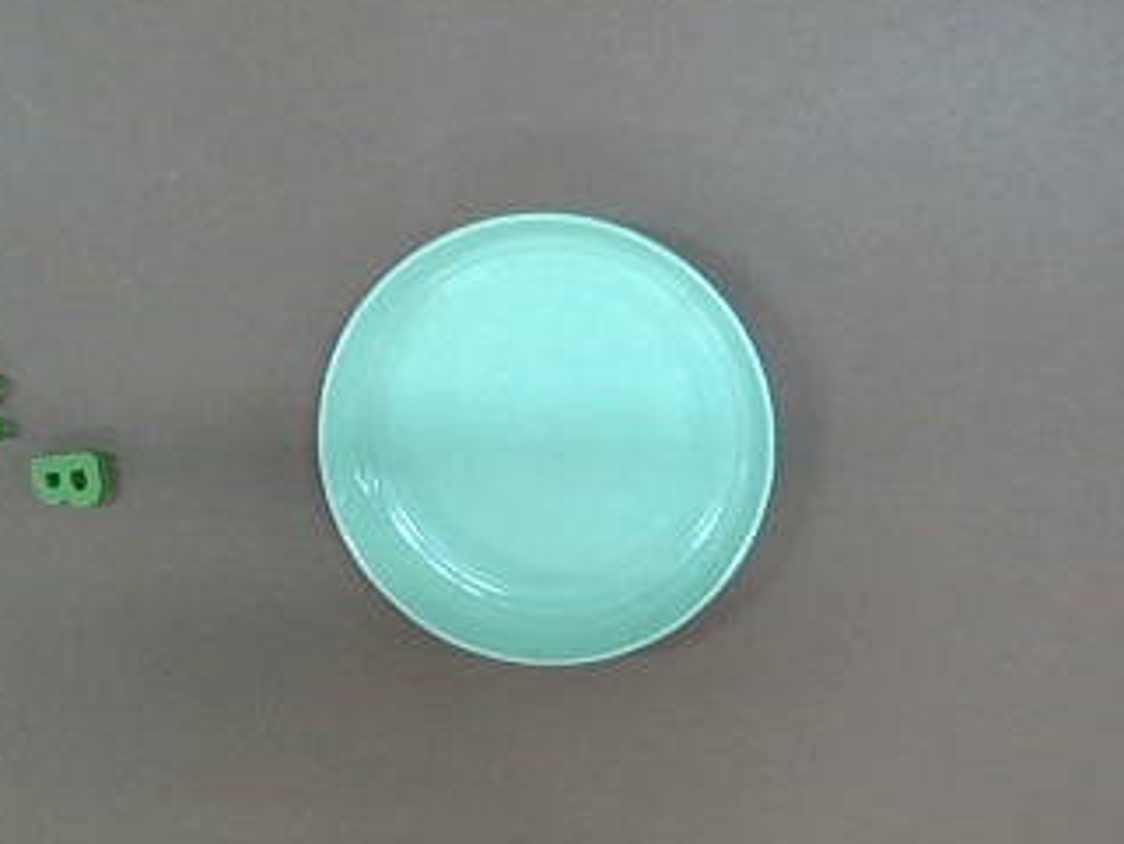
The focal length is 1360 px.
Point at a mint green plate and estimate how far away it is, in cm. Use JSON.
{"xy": [547, 439], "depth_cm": 60.9}
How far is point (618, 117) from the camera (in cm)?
59.1
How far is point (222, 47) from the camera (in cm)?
58.8
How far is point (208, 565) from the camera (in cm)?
62.2
